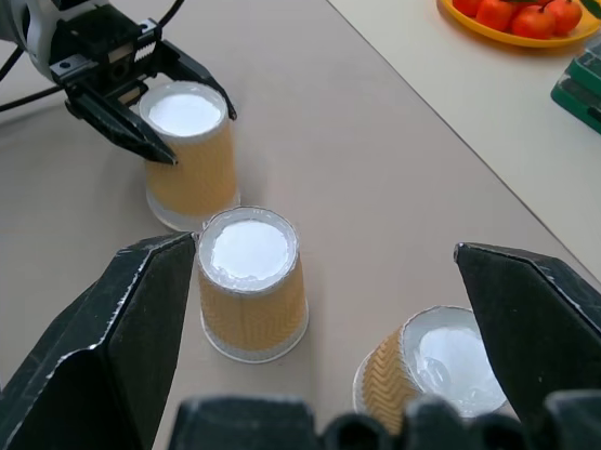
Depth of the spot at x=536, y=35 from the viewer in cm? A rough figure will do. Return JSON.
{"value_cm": 46}
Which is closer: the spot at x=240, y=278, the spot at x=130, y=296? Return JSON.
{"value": "spot at x=130, y=296"}
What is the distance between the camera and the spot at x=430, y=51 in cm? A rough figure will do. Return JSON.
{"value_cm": 47}
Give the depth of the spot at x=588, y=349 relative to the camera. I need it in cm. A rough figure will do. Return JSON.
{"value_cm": 6}
